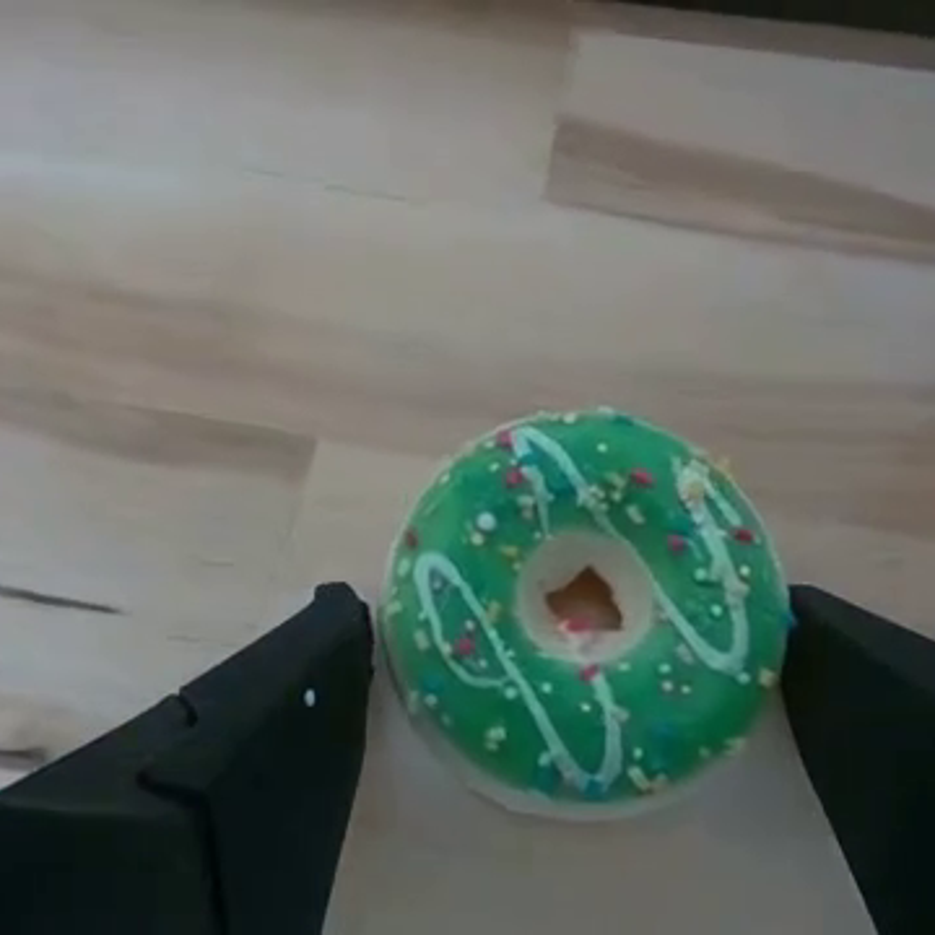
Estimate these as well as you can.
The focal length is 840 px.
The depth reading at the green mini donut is 9.1 centimeters.
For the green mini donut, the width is 4.7 centimeters.
